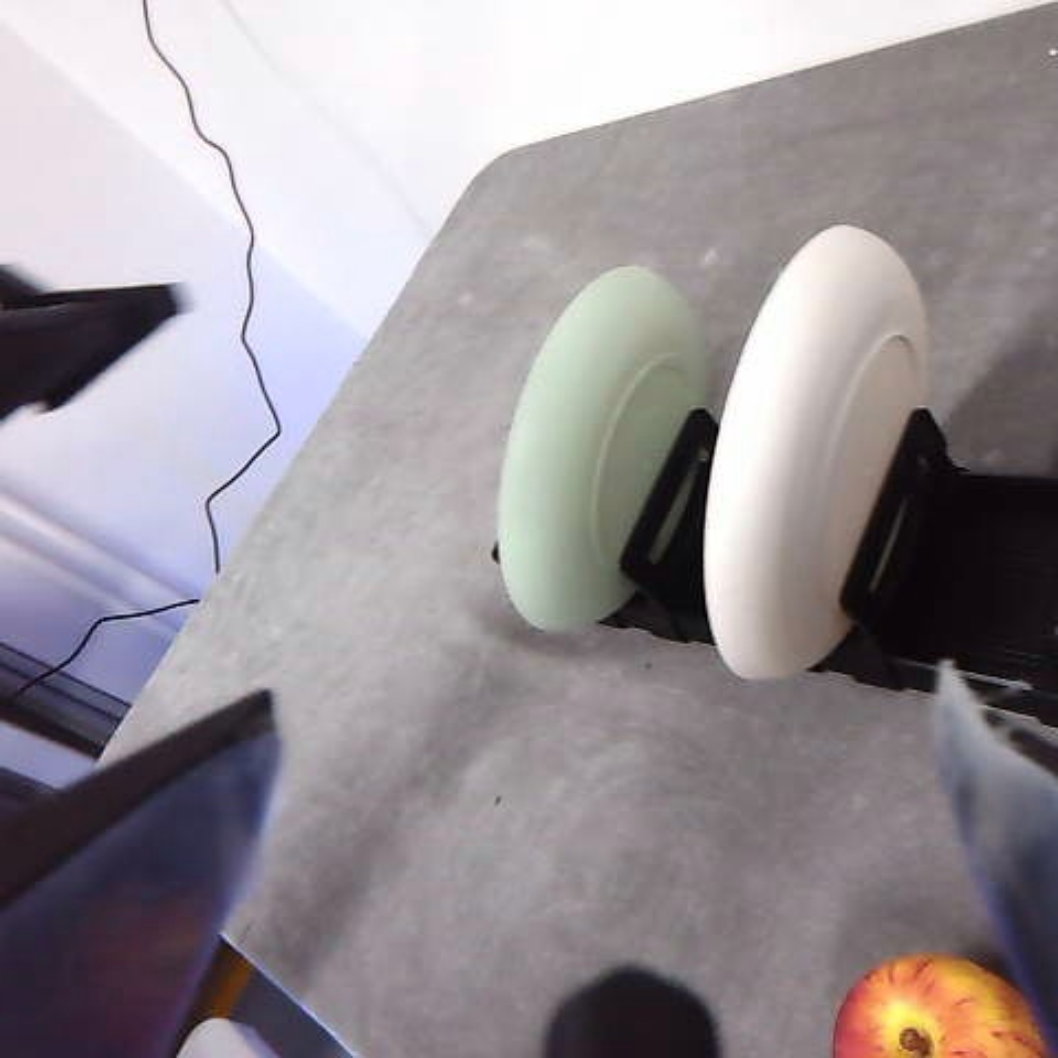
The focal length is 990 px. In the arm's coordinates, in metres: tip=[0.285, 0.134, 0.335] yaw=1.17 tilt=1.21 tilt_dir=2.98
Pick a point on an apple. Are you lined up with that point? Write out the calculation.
Apple: pixel (933, 1010)
Spot straight below the gripper: below the image
Gap right in the image ≈ -0.036 m
Gap up in the image ≈ 0.046 m
Image right, in the arm's axes = (cos(yaw), sin(yaw)) = (cos(1.17), sin(1.17)) = (0.390, 0.921)
Image up, in the arm's axes = (-sin(yaw), cos(yaw)) = (-0.921, 0.390)
Move = gap right × image right + gap up × image up = -0.036 × (0.390, 0.921) + 0.046 × (-0.921, 0.390) = (-0.056, -0.015) m
New position = tip + move = (0.285, 0.134) + (-0.056, -0.015) = (0.229, 0.119) m
Length of the move = √((-0.056)² + (-0.015)²) = 0.058 m
Lined up (within 0.02 m)? 0.058 ≥ 0.02, so no
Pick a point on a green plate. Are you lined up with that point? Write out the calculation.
Green plate: pixel (600, 444)
Spot straight below the gripper: below the image
Gap right in the image ≈ -0.110 m
Gap up in the image ≈ 0.282 m
Image right, in the arm's axes = (cos(yaw), sin(yaw)) = (cos(1.17), sin(1.17)) = (0.390, 0.921)
Image up, in the arm's axes = (-sin(yaw), cos(yaw)) = (-0.921, 0.390)
Move = gap right × image right + gap up × image up = -0.110 × (0.390, 0.921) + 0.282 × (-0.921, 0.390) = (-0.303, 0.009) m
New position = tip + move = (0.285, 0.134) + (-0.303, 0.009) = (-0.018, 0.143) m
Length of the move = √((-0.303)² + 0.009²) = 0.303 m
Lined up (within 0.02 m)? 0.303 ≥ 0.02, so no
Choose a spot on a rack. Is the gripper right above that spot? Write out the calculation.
Rack: pixel (995, 574)
Spot straight below the gripper: below the image
Gap right in the image ≈ 0.028 m
Gap up in the image ≈ 0.243 m
Image right, in the arm's axes = (cos(yaw), sin(yaw)) = (cos(1.17), sin(1.17)) = (0.390, 0.921)
Image up, in the arm's axes = (-sin(yaw), cos(yaw)) = (-0.921, 0.390)
Move = gap right × image right + gap up × image up = 0.028 × (0.390, 0.921) + 0.243 × (-0.921, 0.390) = (-0.213, 0.121) m
New position = tip + move = (0.285, 0.134) + (-0.213, 0.121) = (0.072, 0.255) m
Length of the move = √((-0.213)² + 0.121²) = 0.245 m
Lined up (within 0.02 m)? 0.245 ≥ 0.02, so no
